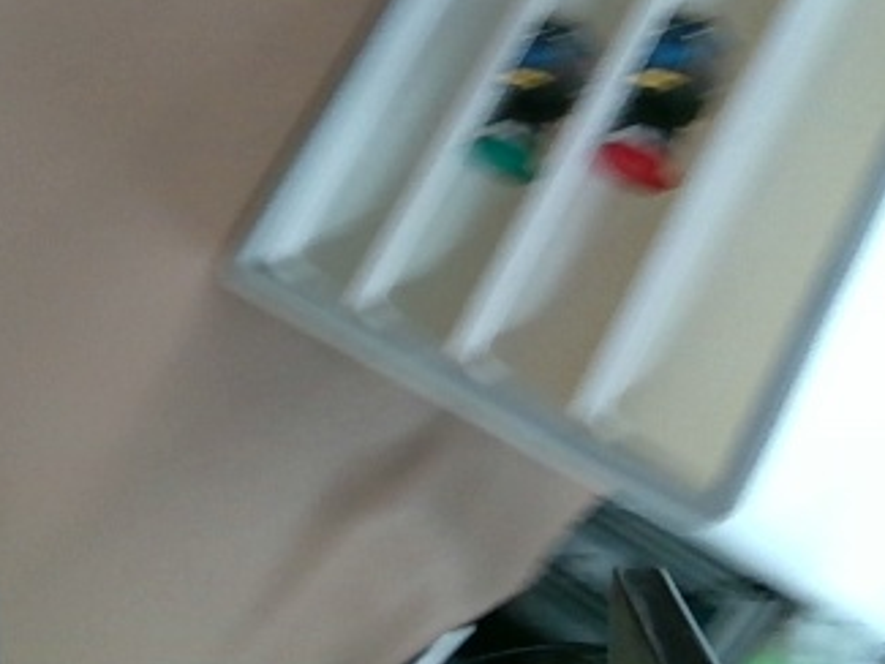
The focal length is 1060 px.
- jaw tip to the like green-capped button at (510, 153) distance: 36 centimeters
